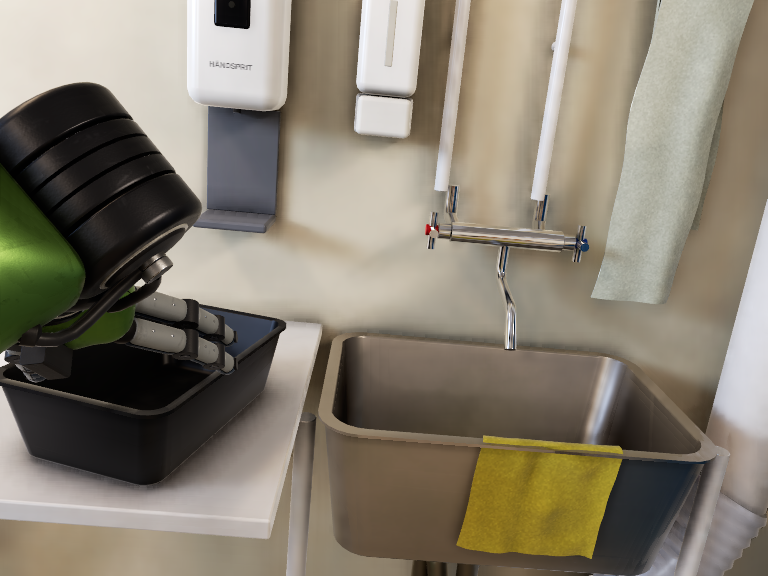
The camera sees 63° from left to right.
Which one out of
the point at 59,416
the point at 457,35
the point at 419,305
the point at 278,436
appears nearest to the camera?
the point at 59,416

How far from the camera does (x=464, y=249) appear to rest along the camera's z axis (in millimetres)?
1097

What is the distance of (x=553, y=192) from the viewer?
1.069 m

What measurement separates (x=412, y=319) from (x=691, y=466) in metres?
0.502

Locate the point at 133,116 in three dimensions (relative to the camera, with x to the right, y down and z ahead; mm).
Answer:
(-410, -281, 1031)

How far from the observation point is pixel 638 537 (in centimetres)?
85.9

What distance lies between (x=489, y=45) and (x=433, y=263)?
367mm

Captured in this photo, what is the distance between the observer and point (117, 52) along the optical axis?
1.003 meters

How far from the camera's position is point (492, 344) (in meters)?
1.138

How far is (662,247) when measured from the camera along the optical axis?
40.18 inches

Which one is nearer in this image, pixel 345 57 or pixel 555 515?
pixel 555 515

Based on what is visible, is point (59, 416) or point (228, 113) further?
point (228, 113)

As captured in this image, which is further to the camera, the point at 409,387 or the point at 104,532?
the point at 104,532

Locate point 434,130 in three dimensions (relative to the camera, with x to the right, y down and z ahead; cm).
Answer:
(8.3, -26.0, 104.0)

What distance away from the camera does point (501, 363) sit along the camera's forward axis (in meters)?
1.130

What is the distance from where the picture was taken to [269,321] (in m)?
0.850

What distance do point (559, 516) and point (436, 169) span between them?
0.568m

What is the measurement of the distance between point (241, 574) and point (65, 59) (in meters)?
1.014

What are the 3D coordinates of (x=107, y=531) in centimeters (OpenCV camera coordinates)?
(-55.1, 48.5, 125.5)

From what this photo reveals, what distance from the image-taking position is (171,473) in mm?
654

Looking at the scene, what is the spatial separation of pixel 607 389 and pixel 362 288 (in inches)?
18.73

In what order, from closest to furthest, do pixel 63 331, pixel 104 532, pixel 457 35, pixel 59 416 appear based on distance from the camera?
pixel 63 331, pixel 59 416, pixel 457 35, pixel 104 532

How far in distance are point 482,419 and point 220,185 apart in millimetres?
619
